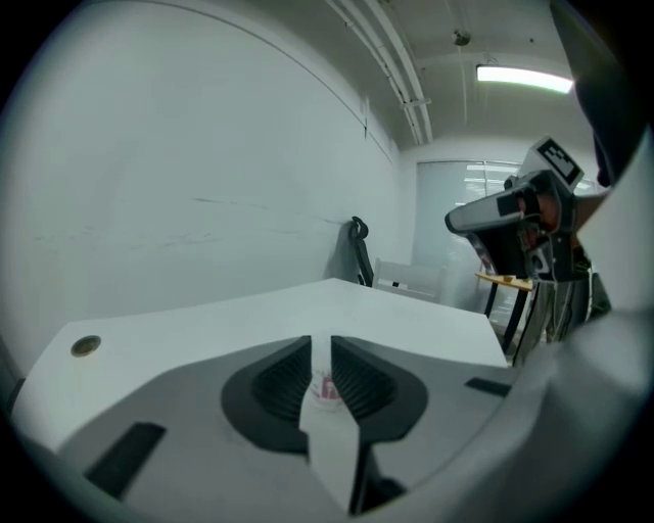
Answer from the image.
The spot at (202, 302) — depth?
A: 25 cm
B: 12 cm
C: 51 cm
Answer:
C: 51 cm
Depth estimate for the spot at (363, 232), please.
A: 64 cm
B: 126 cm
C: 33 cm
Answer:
B: 126 cm
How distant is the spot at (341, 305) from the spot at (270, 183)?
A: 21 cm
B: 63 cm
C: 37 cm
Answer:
B: 63 cm
